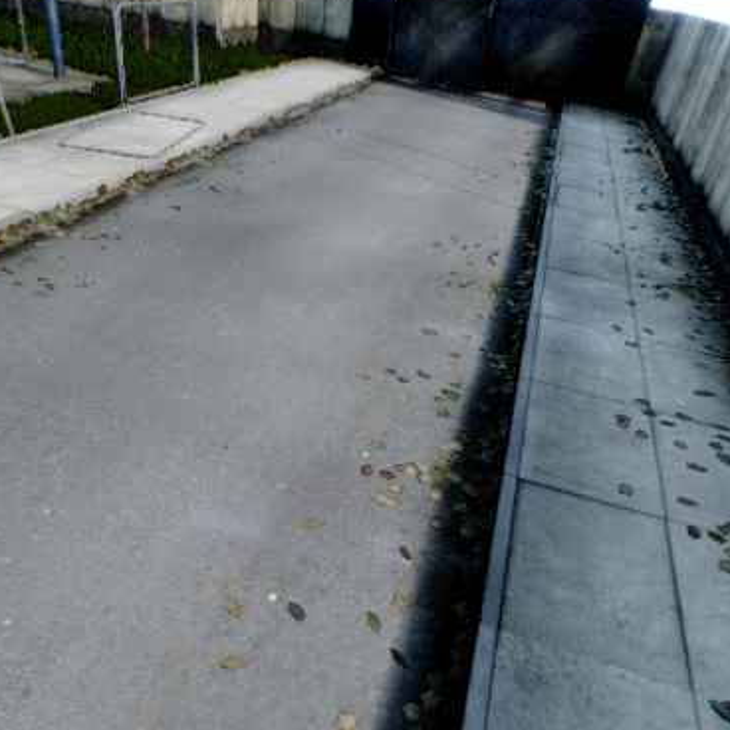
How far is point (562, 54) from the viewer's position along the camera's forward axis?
1014 inches

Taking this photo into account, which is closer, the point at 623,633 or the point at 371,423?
the point at 623,633

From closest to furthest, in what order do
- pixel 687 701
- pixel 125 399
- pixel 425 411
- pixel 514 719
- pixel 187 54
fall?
pixel 514 719, pixel 687 701, pixel 125 399, pixel 425 411, pixel 187 54

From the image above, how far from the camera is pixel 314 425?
21.4 ft

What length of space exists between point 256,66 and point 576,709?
79.0 ft

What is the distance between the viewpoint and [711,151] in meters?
13.9

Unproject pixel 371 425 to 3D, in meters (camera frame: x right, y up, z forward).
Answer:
(0.07, -0.66, 6.65)

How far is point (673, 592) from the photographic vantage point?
195 inches

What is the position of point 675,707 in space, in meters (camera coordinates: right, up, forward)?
(2.06, -2.29, 4.08)

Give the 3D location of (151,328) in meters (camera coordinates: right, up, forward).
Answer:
(-2.61, 0.42, 7.77)

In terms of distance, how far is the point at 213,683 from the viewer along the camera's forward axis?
4.01 meters

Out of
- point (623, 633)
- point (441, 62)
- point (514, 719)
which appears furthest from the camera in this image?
point (441, 62)

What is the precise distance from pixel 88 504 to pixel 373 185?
10451 mm

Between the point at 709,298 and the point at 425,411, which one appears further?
the point at 709,298

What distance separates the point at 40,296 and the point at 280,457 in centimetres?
426

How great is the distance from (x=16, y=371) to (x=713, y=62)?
56.0 ft

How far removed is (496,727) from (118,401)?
183 inches

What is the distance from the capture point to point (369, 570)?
4.99m

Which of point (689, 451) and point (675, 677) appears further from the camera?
point (689, 451)

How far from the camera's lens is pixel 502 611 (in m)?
4.57

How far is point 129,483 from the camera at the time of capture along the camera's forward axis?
5.48 metres

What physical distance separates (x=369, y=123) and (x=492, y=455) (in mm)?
15064

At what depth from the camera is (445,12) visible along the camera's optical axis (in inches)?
1032
